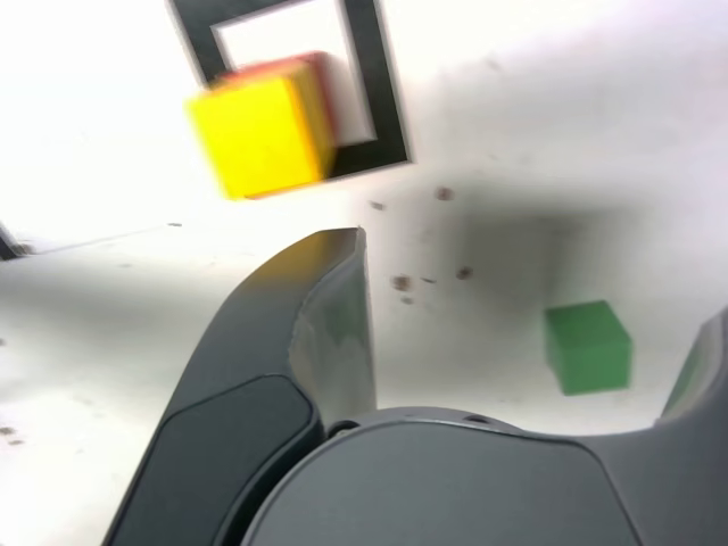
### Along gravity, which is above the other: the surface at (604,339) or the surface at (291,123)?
The surface at (291,123).

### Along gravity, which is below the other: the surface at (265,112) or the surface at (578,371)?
The surface at (578,371).

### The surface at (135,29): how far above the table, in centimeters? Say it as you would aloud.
Zero centimetres.

